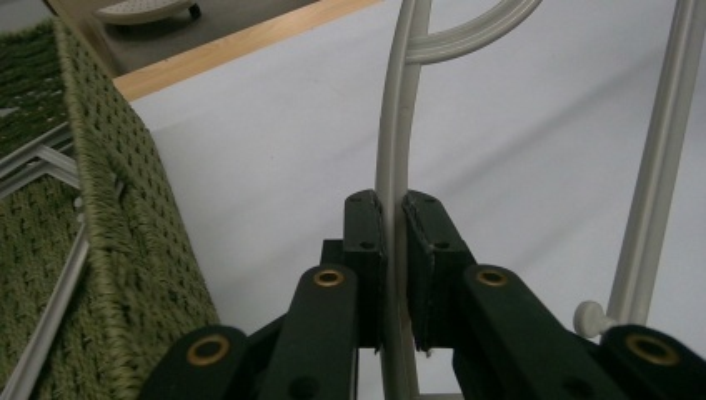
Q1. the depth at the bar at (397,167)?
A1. 9.6 cm.

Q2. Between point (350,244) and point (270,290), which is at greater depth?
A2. Point (270,290).

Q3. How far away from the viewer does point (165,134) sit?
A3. 35.9 cm.

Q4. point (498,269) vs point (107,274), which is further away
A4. Point (107,274).

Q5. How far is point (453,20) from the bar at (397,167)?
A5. 42.0 cm.

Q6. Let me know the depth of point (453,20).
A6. 44.1 cm.

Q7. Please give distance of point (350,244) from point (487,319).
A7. 3.2 cm.

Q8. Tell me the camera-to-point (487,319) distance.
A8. 6.1 cm.

